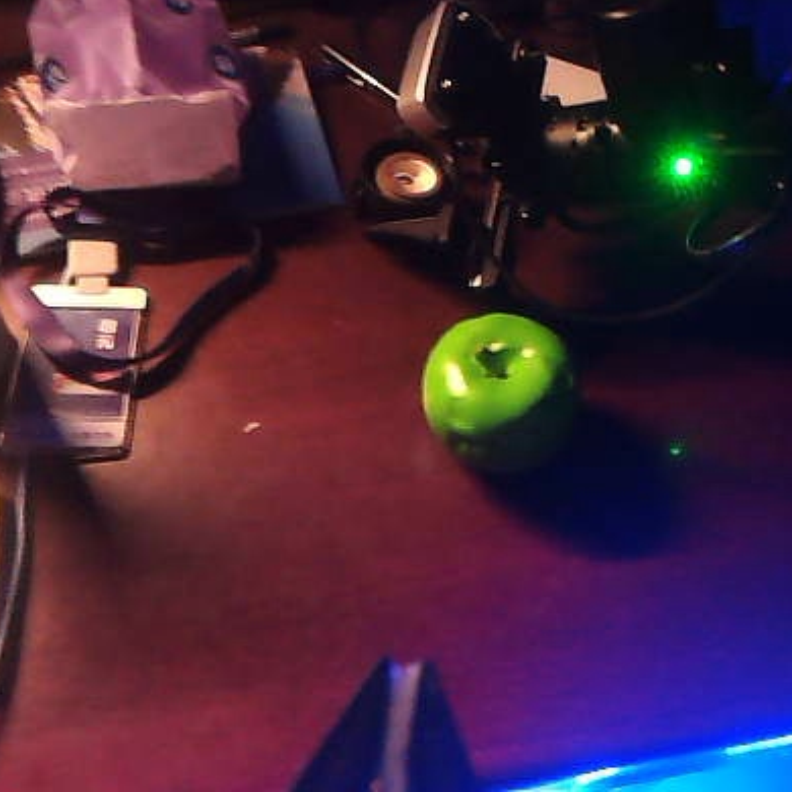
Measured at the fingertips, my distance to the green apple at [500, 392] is 13.8 in.
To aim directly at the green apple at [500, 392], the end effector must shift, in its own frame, down.
